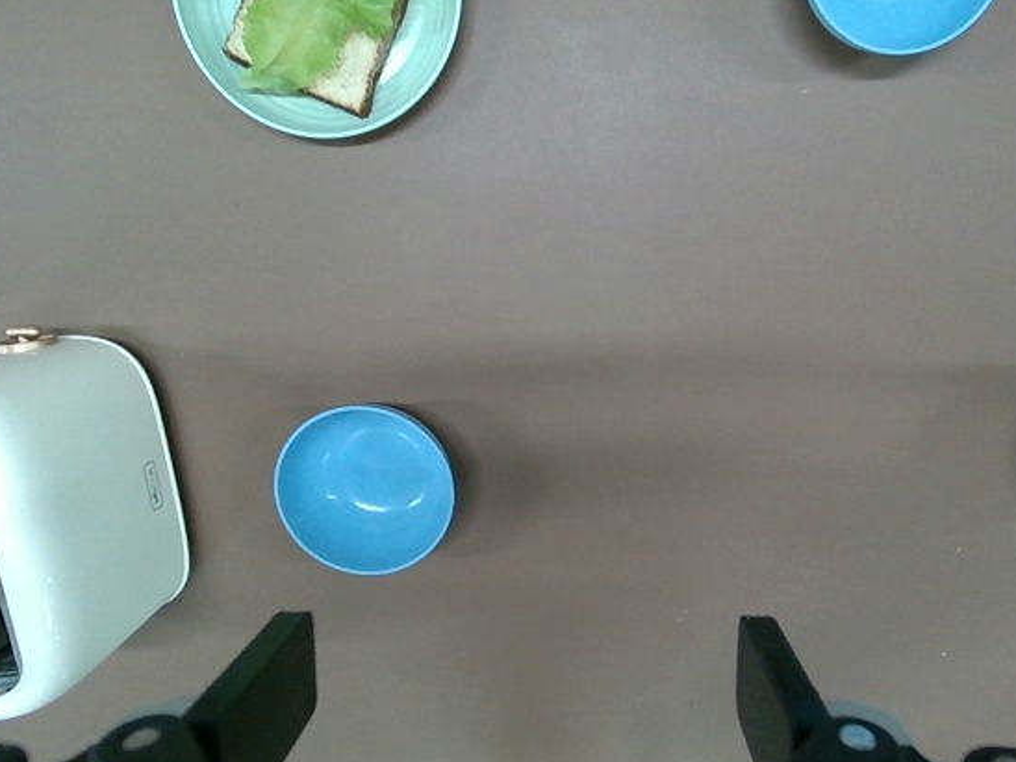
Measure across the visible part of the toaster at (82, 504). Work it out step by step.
Physical size ≈ 24.3 cm
Edges: (82, 336), (82, 677)
Size in the image = 677 − 336 = 341 px
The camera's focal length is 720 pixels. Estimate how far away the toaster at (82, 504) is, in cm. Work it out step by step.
Distance from the camera = focal length × physical size / size in the image = 720 × 24.3 / 341 = 51.3 cm
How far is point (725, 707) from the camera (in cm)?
63.4
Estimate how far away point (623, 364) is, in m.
0.566
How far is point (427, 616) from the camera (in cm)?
61.6
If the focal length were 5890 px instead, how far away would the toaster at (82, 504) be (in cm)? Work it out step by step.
Distance from the camera = focal length × physical size / size in the image = 5890 × 24.3 / 341 = 419.7 cm
